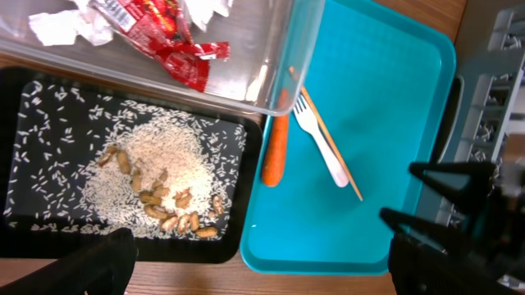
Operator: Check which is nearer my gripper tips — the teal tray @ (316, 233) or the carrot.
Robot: carrot
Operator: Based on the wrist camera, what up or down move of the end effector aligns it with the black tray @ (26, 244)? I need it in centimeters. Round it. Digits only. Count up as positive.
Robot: -15
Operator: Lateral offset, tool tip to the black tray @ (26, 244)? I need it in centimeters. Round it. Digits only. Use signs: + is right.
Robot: -26
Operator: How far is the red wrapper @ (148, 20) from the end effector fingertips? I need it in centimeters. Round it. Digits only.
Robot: 26
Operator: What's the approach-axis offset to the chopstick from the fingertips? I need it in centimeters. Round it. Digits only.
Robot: 29
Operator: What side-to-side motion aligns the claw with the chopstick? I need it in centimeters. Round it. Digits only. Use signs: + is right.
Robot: 6
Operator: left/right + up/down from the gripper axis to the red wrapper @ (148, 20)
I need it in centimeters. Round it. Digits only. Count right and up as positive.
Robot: [-12, 7]
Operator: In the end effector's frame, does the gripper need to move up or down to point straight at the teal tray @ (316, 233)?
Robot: down
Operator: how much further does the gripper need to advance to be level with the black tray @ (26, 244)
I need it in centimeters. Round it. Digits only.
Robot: 14
